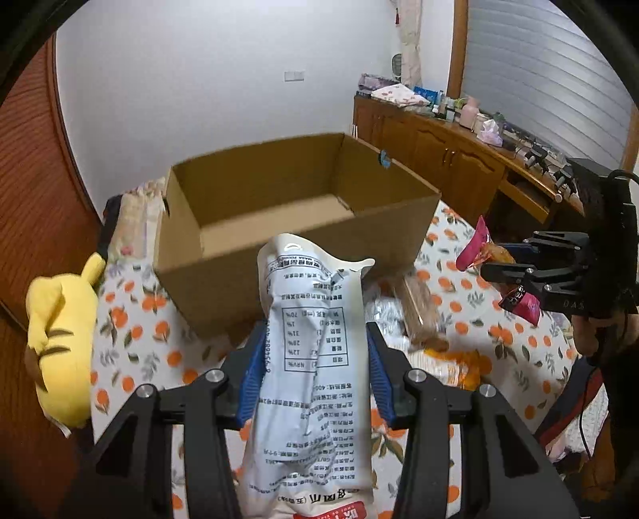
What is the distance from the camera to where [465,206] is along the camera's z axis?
4.306 ft

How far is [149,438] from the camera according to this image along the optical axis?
42 millimetres

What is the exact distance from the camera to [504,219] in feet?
4.206

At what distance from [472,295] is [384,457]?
0.824 feet

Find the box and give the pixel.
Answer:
(313, 225)

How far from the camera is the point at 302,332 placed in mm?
100

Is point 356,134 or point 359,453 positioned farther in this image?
point 356,134

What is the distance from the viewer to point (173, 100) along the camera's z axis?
1.297 m

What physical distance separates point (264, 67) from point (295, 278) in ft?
6.809

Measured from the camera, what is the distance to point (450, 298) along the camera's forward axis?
0.990 ft

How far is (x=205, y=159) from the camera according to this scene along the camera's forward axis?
12.76 inches

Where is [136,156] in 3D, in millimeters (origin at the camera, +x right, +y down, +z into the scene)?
(-1463, -876, 1438)

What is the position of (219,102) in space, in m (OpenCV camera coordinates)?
(-0.768, -1.264, 1.492)

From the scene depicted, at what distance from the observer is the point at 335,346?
0.324ft

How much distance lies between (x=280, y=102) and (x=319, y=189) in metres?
1.773

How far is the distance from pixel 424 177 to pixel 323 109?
1109 millimetres

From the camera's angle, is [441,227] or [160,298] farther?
[441,227]

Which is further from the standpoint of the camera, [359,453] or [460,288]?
[460,288]
